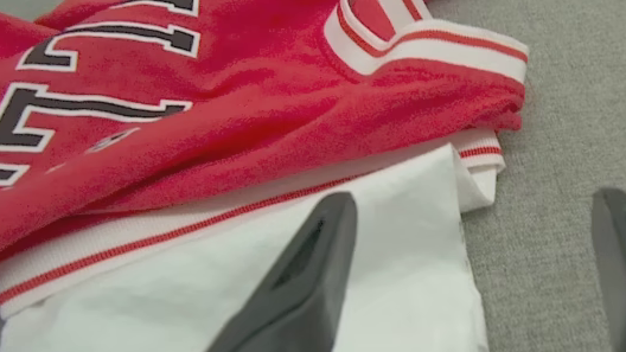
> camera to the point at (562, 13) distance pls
25.8 centimetres
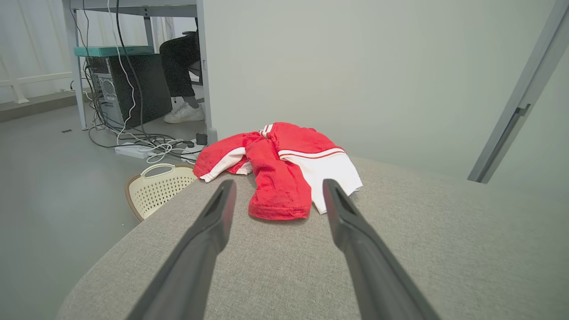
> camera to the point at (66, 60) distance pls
172.9 centimetres
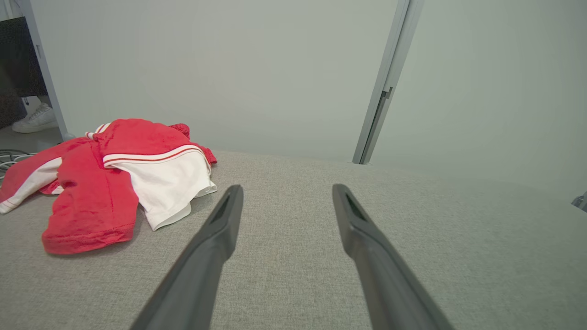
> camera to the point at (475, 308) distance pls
20.9 centimetres
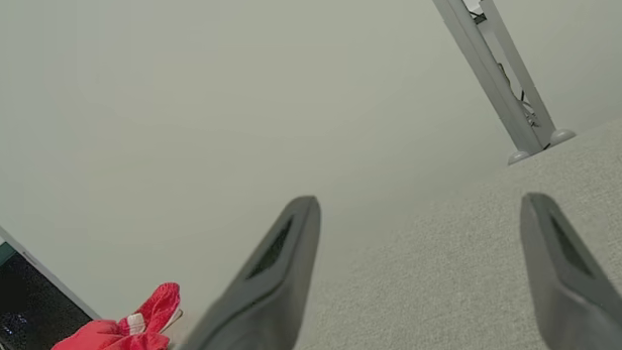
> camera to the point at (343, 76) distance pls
74.8 centimetres
